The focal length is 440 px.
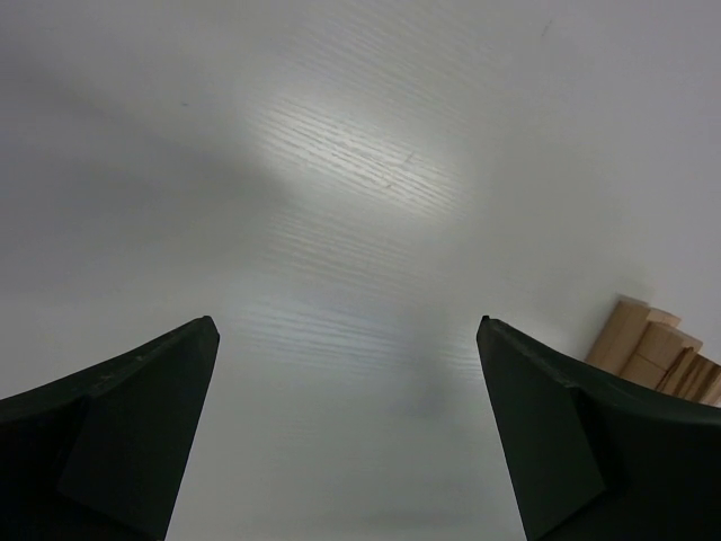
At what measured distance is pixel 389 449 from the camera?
0.349 meters

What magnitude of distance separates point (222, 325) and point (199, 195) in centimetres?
7.6

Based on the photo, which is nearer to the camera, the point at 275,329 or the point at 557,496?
the point at 557,496

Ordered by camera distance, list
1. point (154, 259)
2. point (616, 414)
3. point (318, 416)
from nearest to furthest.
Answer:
point (616, 414)
point (154, 259)
point (318, 416)

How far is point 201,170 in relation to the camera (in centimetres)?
22.0

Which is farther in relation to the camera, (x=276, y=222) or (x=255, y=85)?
(x=276, y=222)

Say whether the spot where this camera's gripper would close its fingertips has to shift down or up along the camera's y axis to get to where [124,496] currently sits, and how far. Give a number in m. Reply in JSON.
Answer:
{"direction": "down", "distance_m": 0.029}

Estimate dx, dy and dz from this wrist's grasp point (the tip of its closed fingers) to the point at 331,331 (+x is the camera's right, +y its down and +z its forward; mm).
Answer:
(-15, 21, 137)

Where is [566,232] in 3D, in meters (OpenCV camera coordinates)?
(0.152, -0.029, 0.332)

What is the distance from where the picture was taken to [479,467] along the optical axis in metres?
0.405

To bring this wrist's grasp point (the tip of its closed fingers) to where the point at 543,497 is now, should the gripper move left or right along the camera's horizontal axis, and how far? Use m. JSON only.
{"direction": "right", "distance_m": 0.045}

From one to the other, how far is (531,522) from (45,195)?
0.228 metres

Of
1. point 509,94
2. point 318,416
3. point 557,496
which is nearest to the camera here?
point 557,496

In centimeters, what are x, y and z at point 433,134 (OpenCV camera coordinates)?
(4.0, -8.1, 26.1)

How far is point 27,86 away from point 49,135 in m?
0.020

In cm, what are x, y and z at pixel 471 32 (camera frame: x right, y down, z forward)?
(6.0, -13.4, 24.6)

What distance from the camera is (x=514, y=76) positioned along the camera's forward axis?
26.6cm

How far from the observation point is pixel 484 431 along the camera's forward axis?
38.7 cm

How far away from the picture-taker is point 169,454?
0.113m

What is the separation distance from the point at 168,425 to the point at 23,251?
0.150 meters

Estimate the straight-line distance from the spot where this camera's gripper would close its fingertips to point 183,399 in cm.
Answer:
5.4

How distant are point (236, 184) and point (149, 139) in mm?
45

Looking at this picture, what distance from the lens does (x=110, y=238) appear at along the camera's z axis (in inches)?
8.49

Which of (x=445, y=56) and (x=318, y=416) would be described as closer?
(x=445, y=56)

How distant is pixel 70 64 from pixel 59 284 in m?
0.102

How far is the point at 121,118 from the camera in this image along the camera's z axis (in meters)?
0.199

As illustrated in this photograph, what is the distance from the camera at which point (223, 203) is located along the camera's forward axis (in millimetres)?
230
